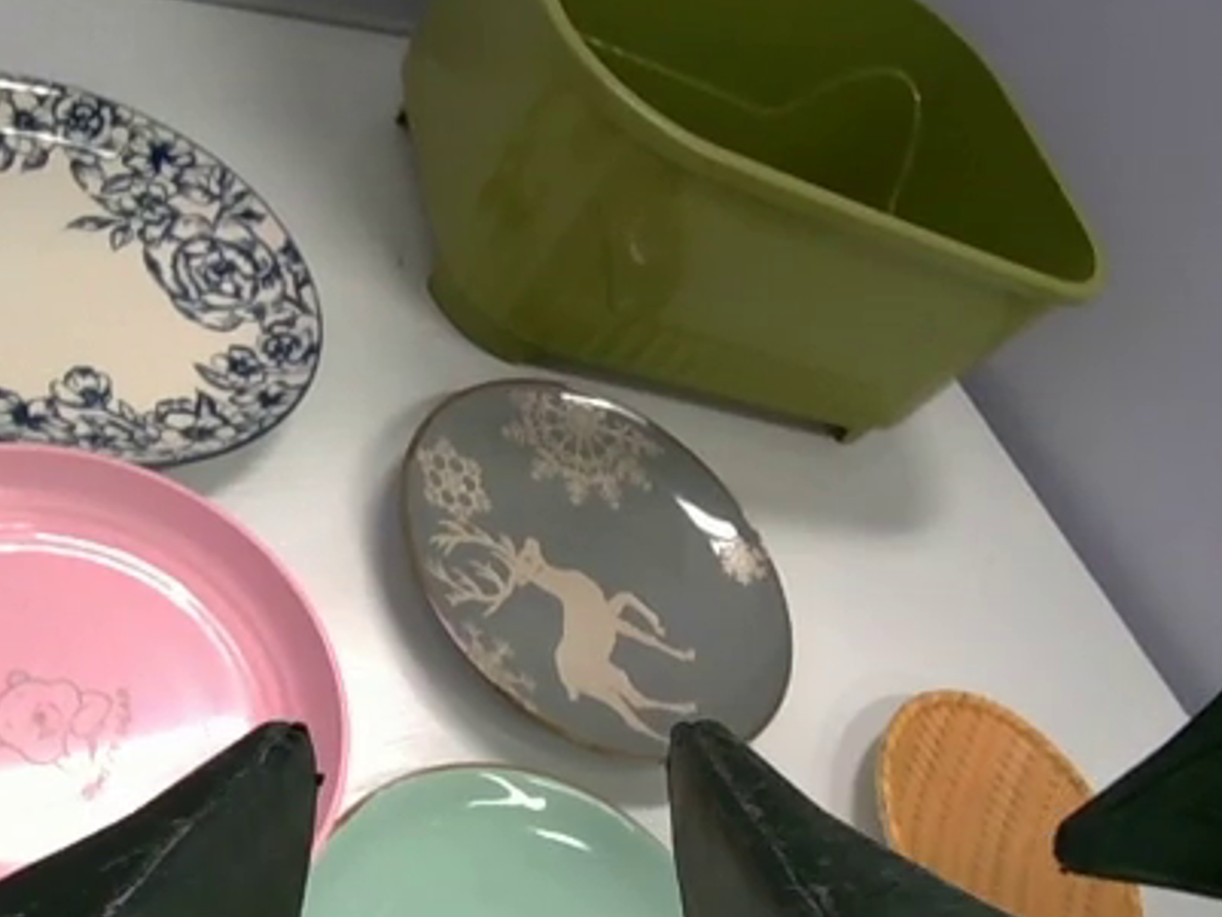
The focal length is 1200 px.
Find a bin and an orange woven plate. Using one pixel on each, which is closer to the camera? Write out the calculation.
Bin: at (717, 169), depth: about 50.3 cm
Orange woven plate: at (973, 790), depth: about 62.0 cm
Comparison: 50.3 < 62.0
Closer to the camera: bin
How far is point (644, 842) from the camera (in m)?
0.49
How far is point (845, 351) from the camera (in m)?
0.65
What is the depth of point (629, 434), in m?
0.62
